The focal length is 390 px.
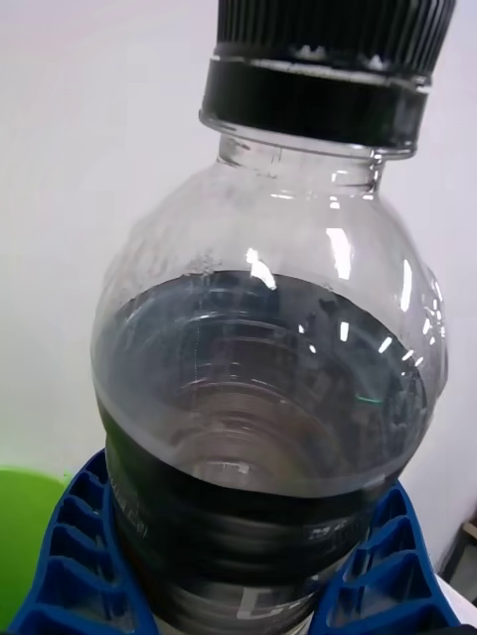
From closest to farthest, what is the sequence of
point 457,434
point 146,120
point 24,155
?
1. point 24,155
2. point 146,120
3. point 457,434

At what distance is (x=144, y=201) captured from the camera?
30.9cm

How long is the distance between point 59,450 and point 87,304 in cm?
13.1

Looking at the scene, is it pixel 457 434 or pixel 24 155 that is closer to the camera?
pixel 24 155

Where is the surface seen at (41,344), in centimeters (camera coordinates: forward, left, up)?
(29.5, 14.9, -1.9)

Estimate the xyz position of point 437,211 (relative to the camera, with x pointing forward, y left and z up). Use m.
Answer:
(0.563, -0.291, 0.156)

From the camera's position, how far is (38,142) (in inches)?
10.05

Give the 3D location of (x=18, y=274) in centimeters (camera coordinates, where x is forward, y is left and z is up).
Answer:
(27.1, 15.3, 3.2)

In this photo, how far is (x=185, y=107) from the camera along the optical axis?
306mm

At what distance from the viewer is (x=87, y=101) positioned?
0.265m

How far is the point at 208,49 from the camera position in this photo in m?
0.303

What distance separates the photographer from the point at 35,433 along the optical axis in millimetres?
313

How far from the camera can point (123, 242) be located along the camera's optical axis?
0.308 metres

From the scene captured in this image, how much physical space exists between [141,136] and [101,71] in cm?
4.7

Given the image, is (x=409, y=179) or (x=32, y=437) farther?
(x=409, y=179)

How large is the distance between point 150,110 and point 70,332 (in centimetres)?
18.1

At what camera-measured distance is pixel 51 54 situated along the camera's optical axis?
24.5 cm

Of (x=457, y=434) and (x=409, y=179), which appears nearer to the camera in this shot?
(x=409, y=179)

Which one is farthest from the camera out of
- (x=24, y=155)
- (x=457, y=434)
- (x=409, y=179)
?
(x=457, y=434)

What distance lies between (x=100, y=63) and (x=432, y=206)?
469 millimetres

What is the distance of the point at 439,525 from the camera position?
107.7cm

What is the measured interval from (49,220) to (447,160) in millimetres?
522

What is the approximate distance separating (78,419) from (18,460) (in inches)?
2.11
